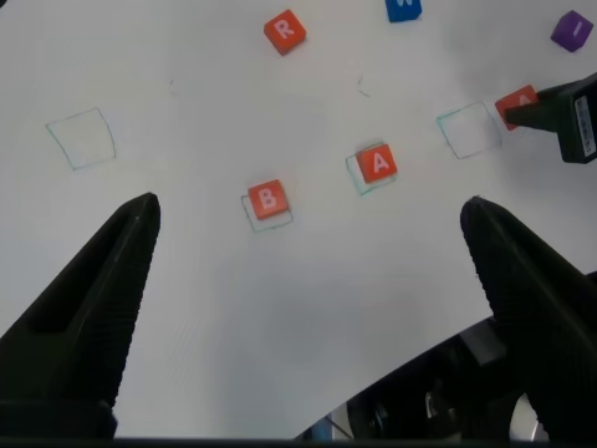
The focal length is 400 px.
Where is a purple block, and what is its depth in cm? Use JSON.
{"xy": [575, 26], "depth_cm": 42.0}
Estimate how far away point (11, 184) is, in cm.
36.0
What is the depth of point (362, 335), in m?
0.389
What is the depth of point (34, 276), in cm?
35.8
